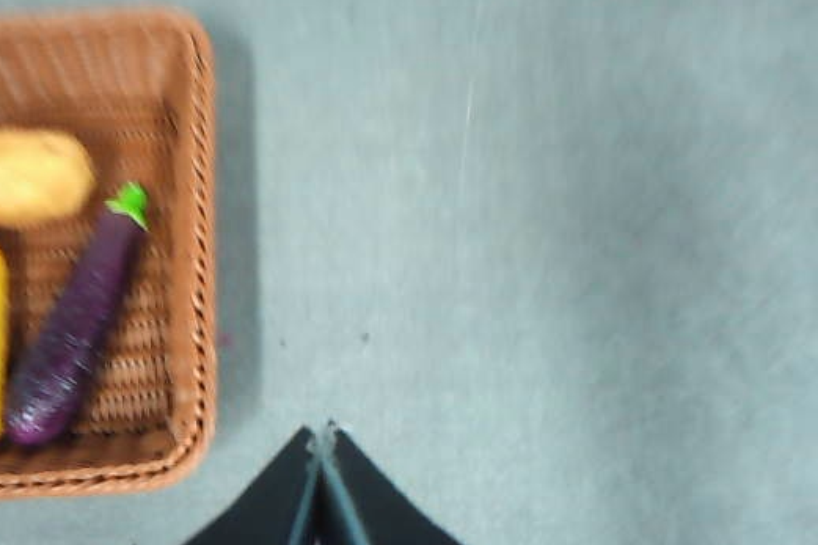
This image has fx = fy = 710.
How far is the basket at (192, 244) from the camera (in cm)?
42.7
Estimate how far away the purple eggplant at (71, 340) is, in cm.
43.6
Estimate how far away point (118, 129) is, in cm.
48.6
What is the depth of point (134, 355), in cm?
44.5
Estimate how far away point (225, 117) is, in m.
0.50
